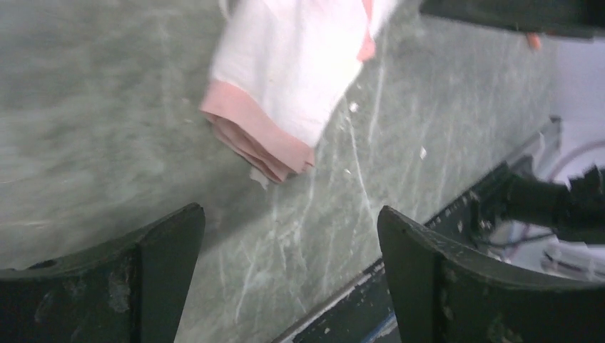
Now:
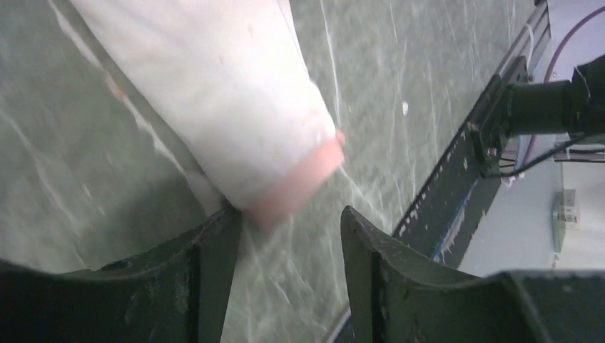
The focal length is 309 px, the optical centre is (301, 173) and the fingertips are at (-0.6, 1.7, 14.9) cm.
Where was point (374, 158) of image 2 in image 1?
[388, 182]
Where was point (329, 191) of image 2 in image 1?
[346, 190]
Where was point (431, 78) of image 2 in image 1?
[450, 139]
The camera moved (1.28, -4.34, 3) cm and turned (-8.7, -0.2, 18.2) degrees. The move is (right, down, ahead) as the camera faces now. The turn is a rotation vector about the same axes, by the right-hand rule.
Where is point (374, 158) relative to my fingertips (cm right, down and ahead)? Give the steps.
In image 1: (388, 182)
Lens distortion: small
Corrected for the turn = (388, 182) rotated by (8.7, 0.2, -18.2) degrees = (381, 107)
Disparity in y = 107 - 158 = -51 px
Pixels from centre = 107 - 173 = -66 px
Depth = (focal length · move down - pixels from centre · move ahead) / disparity = (309 · (-4.34) - (-66) · 3) / (-51) = (-1341.06 - (-198)) / (-51) = -1143.06 / (-51) = 22.4 cm
Right of the camera = (x - centre x) · depth / focal length = (374 - 301) · 22.4 / 309 = 5.3 cm
Down from the camera = (y - centre y) · depth / focal length = (158 - 173) · 22.4 / 309 = -1.1 cm
Offset = (right, down, depth) - fingertips = (5.3, -1.1, 22.4) - (-0.6, 1.7, 14.9) = (5.9, -2.8, 7.5) cm
Between the fingers? no
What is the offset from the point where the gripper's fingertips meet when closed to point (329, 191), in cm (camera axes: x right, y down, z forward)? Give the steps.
In image 1: (346, 190)
Lens distortion: small
Corrected for the turn = (346, 190) rotated by (8.7, 0.2, -18.2) degrees = (343, 129)
Disparity in y = 129 - 191 = -62 px
Pixels from centre = 129 - 173 = -44 px
Depth = (focal length · move down - pixels from centre · move ahead) / disparity = (309 · (-4.34) - (-44) · 3) / (-62) = (-1341.06 - (-132)) / (-62) = -1209.06 / (-62) = 19.5 cm
Right of the camera = (x - centre x) · depth / focal length = (329 - 301) · 19.5 / 309 = 1.8 cm
Down from the camera = (y - centre y) · depth / focal length = (191 - 173) · 19.5 / 309 = 1.1 cm
Offset = (right, down, depth) - fingertips = (1.8, 1.1, 19.5) - (-0.6, 1.7, 14.9) = (2.4, -0.6, 4.6) cm
Between the fingers? no
